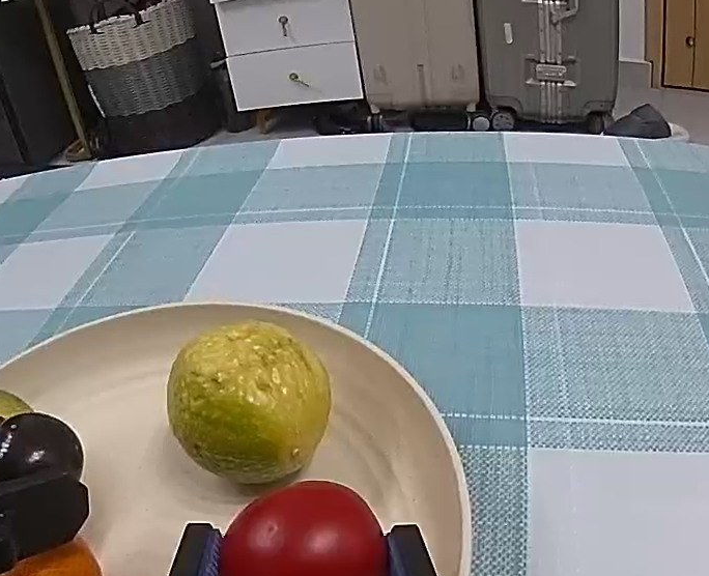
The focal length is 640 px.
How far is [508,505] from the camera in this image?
18.0 centimetres

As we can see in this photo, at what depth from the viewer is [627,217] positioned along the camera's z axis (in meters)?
0.319

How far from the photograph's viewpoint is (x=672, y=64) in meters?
2.373

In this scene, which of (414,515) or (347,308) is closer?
(414,515)

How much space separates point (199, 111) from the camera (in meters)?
2.071

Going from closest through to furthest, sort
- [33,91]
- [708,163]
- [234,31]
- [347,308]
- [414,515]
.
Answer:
1. [414,515]
2. [347,308]
3. [708,163]
4. [234,31]
5. [33,91]

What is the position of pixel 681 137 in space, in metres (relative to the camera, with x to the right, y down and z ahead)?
(1.011, -0.499, 1.756)

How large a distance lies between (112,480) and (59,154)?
8.057ft

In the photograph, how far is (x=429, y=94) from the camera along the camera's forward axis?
1878mm

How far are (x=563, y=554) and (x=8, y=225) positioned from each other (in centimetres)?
42.0

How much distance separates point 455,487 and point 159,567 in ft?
0.298

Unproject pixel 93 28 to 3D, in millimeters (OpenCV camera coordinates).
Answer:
(-830, -893, 1863)

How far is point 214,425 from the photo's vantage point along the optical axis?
0.555 feet

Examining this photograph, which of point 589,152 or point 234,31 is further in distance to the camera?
point 234,31

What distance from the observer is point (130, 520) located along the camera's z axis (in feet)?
0.605

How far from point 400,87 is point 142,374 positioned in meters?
1.785

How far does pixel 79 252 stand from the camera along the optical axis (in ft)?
1.172

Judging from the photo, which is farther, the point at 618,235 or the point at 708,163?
the point at 708,163

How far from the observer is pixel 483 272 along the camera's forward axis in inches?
11.25

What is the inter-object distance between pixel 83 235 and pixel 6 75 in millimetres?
2213

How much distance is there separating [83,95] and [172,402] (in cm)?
252.0

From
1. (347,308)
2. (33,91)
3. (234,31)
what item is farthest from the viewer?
(33,91)

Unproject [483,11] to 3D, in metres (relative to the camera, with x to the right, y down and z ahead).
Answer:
(0.377, -0.804, 1.689)
